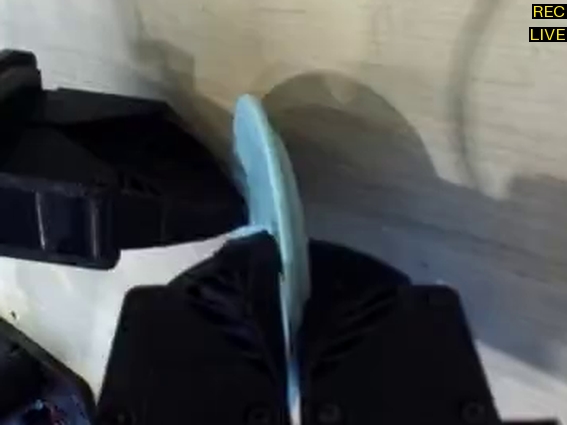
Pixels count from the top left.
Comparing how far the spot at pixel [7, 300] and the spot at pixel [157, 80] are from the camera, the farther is the spot at pixel [7, 300].
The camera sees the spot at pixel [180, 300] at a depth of 0.15 m.
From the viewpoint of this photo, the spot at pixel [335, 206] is 0.23 m away.
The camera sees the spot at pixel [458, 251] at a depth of 0.20 m.
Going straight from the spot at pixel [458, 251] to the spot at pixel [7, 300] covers 0.47 m.
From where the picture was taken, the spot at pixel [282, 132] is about 0.23 m away.
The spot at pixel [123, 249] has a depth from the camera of 0.22 m.
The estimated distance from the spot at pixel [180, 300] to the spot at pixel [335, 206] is 0.10 m.
